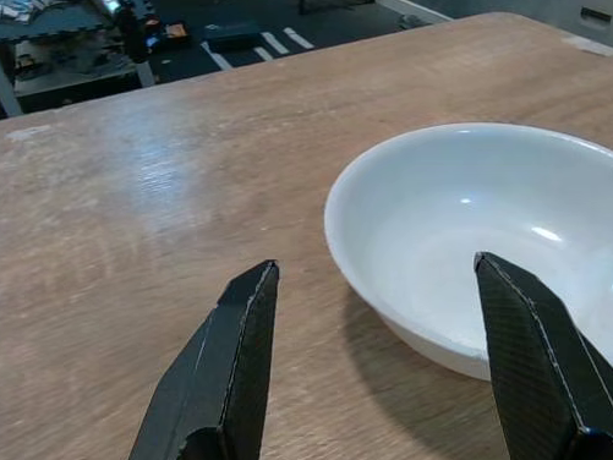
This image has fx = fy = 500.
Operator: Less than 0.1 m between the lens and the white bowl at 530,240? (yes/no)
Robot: no
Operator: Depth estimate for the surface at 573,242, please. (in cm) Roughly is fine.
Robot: 23 cm
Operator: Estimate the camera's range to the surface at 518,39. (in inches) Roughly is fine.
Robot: 19 in
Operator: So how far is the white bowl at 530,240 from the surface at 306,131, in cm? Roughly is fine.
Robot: 18 cm
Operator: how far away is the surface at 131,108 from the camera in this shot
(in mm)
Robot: 415 mm
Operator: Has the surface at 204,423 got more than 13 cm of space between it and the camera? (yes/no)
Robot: no
